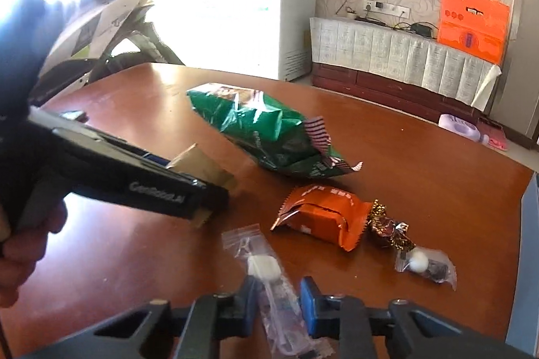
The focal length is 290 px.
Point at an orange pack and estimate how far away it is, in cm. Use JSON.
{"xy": [329, 214], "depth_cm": 20.0}
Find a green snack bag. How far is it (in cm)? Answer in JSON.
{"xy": [287, 143], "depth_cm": 19.3}
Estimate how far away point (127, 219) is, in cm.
22.2
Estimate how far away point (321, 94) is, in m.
0.45
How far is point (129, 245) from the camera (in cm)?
20.2
